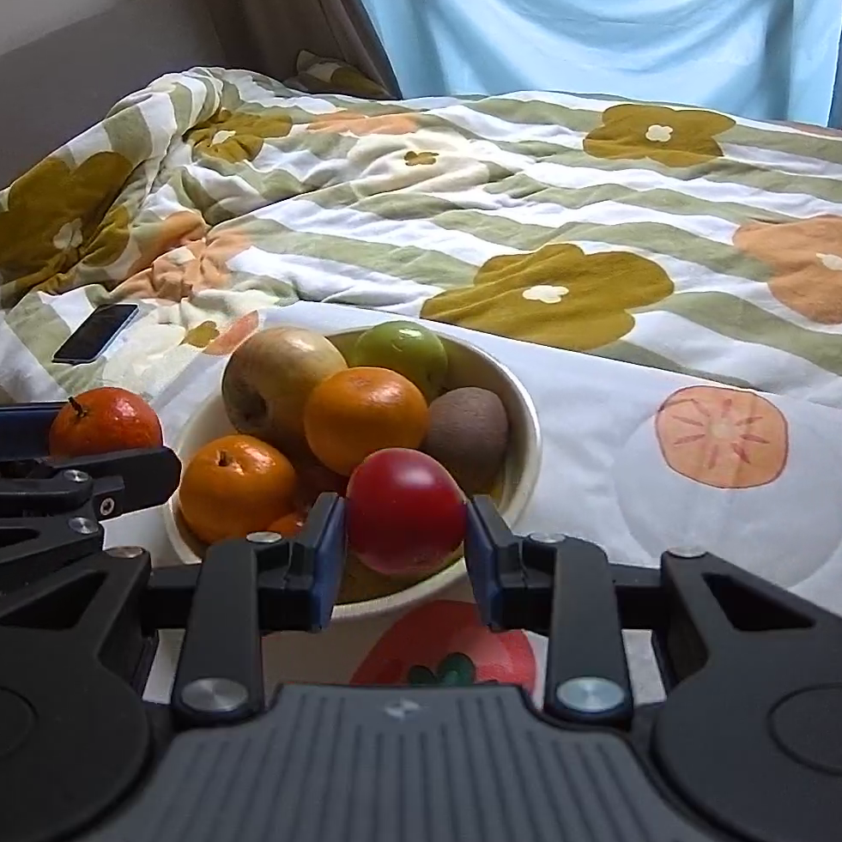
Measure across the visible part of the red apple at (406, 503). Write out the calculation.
Physical size: about 2.9 cm
Edges: (401, 577), (410, 449)
Apparent size = sqrt((410 - 401)^2 + (577 - 449)^2) = 128 px
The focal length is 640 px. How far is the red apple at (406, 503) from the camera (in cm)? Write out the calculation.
Distance from the camera = focal length * physical size / apparent size = 640 * 2.9 / 128 = 14.5 cm
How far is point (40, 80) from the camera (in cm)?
113.7
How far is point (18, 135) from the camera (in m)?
1.109
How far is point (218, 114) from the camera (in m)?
1.338
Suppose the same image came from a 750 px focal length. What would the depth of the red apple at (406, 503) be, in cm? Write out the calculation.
Distance from the camera = focal length * physical size / apparent size = 750 * 2.9 / 128 = 17.0 cm
